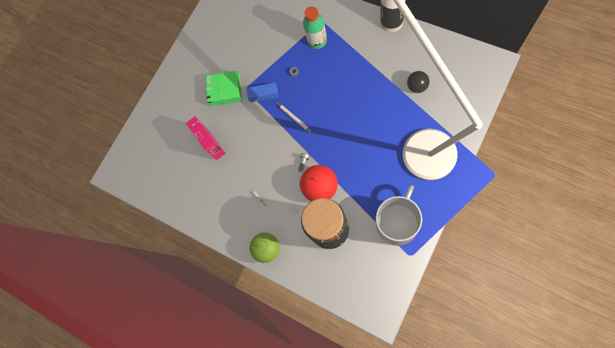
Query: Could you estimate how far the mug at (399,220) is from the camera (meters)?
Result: The distance from the camera to the mug at (399,220) is 0.942 m.
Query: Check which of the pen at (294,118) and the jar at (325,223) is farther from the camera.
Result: Of the two, the pen at (294,118) and the jar at (325,223), the farther is the pen.
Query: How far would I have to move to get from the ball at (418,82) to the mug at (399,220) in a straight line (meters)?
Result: The actual distance between the ball at (418,82) and the mug at (399,220) is close to 0.303 m.
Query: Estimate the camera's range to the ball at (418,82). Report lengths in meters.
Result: In this image, the depth of the ball at (418,82) is roughly 0.972 m.
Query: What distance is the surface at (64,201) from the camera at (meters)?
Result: Seen from the camera, the surface at (64,201) lies at a depth of 1.887 m.
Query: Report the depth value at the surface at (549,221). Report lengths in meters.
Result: Looking through the camera, the surface at (549,221) is about 1.590 m away.
